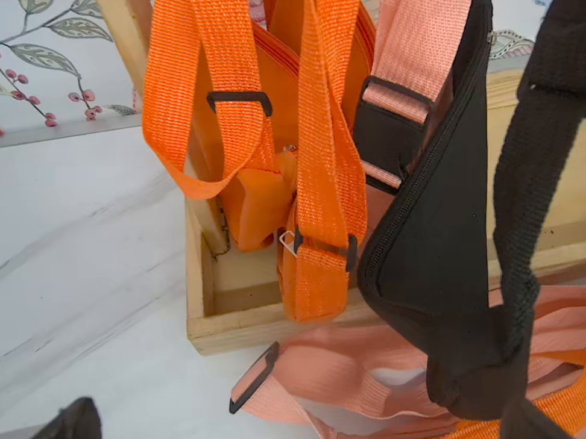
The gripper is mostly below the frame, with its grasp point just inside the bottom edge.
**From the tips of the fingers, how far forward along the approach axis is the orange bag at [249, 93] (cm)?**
About 12.3 centimetres.

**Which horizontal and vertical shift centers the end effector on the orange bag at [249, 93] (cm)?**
Left 2.4 centimetres, then up 4.1 centimetres.

